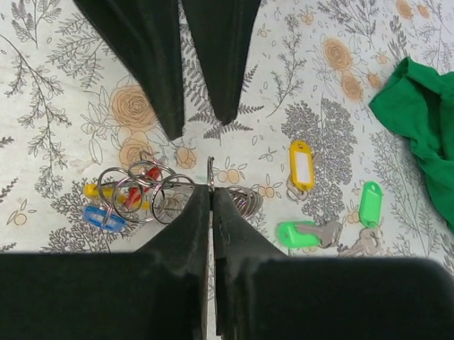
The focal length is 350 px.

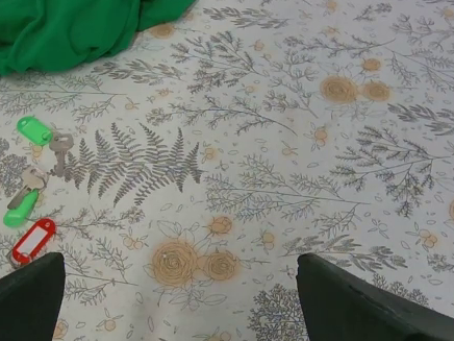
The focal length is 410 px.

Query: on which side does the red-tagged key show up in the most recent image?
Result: Left
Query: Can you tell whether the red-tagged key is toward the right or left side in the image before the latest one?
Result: Left
